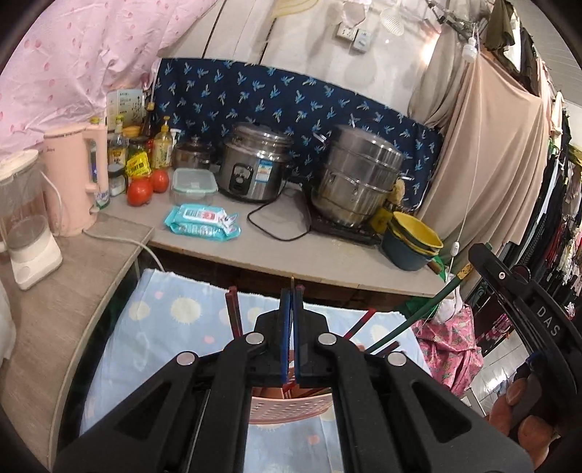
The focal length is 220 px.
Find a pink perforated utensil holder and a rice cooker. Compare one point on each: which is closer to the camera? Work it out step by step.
Pink perforated utensil holder: at (291, 408), depth ≈ 20.9 cm
Rice cooker: at (251, 164), depth ≈ 69.4 cm
Compare the depths: 20.9 < 69.4
Answer: pink perforated utensil holder
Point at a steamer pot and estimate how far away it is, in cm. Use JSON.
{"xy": [357, 178], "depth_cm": 66.2}
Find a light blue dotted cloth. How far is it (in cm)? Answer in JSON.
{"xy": [164, 328], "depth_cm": 32.3}
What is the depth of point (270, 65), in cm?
82.1
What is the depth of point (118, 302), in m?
0.343
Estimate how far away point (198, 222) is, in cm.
53.0
